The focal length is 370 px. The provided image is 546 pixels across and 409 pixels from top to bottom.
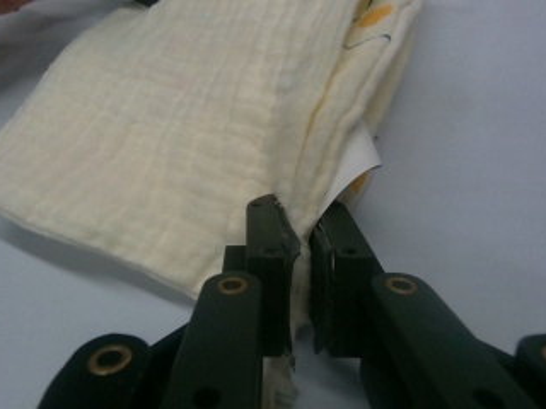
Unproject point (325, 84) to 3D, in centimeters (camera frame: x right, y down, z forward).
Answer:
(1.6, -3.8, 11.7)

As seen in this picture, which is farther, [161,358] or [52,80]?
[52,80]

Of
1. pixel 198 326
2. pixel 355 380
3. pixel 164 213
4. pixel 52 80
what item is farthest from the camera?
pixel 52 80

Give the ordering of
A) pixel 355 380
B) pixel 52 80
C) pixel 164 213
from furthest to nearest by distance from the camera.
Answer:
pixel 52 80 > pixel 164 213 > pixel 355 380

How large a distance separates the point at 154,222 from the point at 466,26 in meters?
0.138

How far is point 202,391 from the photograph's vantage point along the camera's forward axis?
0.159ft

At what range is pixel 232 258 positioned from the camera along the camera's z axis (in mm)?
85

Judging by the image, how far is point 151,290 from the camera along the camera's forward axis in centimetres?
11.9

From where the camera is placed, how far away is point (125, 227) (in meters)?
0.119

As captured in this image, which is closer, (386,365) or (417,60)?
(386,365)

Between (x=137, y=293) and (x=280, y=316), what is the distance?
0.203ft

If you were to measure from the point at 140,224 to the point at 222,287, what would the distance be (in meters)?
0.060

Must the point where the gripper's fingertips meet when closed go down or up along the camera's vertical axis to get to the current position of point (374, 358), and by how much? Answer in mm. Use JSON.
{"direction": "down", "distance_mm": 22}

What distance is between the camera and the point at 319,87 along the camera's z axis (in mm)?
117

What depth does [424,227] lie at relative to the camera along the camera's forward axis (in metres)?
0.122

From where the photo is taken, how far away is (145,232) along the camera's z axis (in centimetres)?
11.7

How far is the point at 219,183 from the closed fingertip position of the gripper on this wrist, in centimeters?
2.9

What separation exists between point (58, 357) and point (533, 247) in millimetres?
158

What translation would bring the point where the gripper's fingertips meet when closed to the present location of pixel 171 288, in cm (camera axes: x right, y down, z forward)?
(-3.7, 2.0, 0.4)

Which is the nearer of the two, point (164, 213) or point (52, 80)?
point (164, 213)

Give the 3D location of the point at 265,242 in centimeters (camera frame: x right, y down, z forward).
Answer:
(-0.2, 0.8, 8.2)

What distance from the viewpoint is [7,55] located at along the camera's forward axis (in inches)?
8.61

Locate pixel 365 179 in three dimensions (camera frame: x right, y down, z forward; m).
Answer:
(0.029, -0.008, 0.118)

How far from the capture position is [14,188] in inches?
5.28

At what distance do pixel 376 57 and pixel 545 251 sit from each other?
7.5cm

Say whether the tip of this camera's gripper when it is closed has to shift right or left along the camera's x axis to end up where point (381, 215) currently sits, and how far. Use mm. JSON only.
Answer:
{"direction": "right", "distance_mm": 31}

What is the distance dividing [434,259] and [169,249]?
0.082m
